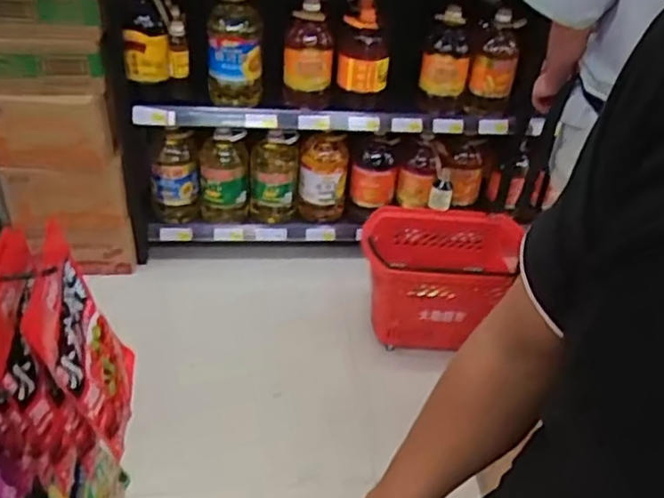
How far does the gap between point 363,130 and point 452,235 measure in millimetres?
409

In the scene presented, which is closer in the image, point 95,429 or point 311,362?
point 95,429

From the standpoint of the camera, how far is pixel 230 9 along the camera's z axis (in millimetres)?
1740

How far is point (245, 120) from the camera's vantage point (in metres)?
1.851

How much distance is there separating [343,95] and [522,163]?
594 millimetres

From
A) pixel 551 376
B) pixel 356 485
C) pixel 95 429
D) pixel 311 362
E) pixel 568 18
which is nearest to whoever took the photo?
pixel 551 376

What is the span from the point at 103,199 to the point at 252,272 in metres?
0.533

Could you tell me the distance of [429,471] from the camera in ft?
1.717

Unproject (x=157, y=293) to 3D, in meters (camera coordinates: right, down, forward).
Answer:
(-0.557, 0.143, 2.113)

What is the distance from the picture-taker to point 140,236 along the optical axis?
2.014 meters

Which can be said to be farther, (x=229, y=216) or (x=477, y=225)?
(x=229, y=216)

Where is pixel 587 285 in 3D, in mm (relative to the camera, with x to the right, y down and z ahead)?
(125, 18, 312)

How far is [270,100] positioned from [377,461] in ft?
3.482

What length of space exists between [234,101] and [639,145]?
67.59 inches

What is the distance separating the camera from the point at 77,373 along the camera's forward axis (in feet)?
2.292

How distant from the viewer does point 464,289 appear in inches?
65.96

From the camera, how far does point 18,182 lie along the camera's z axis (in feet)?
5.864

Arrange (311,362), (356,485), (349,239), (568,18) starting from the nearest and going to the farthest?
1. (568,18)
2. (356,485)
3. (311,362)
4. (349,239)

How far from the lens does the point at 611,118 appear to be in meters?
0.308

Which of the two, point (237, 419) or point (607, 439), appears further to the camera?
point (237, 419)

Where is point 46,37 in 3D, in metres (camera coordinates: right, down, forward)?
(-0.689, -0.513, 1.608)

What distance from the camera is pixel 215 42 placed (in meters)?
1.750

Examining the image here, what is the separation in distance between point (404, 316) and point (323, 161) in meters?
0.581
